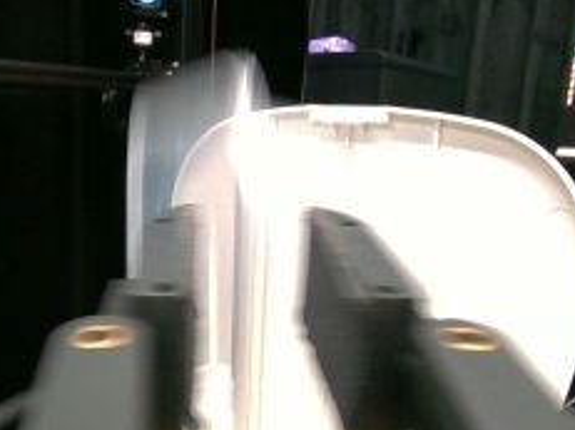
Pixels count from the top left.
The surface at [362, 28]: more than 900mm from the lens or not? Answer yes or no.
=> yes
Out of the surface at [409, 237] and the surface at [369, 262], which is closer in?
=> the surface at [369, 262]
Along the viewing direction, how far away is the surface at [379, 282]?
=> 82mm
